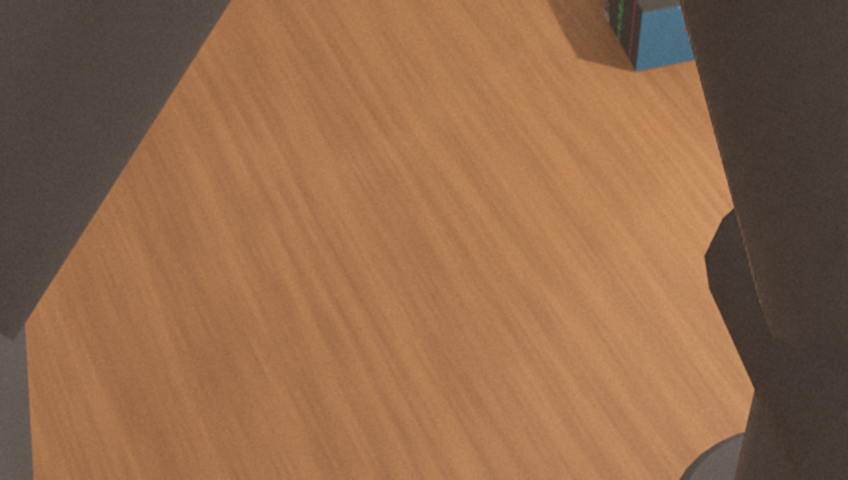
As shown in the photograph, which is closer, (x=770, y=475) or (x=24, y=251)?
(x=24, y=251)

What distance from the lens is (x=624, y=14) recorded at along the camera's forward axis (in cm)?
77.0

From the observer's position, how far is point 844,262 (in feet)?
1.304

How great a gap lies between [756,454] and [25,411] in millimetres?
320

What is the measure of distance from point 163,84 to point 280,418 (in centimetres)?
41.4

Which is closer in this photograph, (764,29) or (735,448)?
(764,29)

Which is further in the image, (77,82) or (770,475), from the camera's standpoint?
(770,475)

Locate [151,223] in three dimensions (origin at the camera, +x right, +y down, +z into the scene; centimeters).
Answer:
(-12.3, -0.7, 70.7)

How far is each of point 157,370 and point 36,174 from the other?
0.439 m

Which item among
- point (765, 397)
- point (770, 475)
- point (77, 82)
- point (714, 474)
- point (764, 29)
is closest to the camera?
point (77, 82)

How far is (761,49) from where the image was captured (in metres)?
0.343

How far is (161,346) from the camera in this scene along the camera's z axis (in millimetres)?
659

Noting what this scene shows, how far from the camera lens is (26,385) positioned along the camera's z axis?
237mm

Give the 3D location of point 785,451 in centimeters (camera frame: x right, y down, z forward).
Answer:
(10.5, 6.2, 45.5)

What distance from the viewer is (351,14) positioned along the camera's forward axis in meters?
0.806

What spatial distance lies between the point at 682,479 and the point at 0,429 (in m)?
0.389

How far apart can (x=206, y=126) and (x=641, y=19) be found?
21.4 centimetres

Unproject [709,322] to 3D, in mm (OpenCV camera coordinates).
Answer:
(121, 35, 663)

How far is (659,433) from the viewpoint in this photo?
0.624 m

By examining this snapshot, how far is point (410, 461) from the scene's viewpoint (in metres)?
0.617

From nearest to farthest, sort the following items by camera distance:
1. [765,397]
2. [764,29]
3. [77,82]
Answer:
1. [77,82]
2. [764,29]
3. [765,397]

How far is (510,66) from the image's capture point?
77.6cm
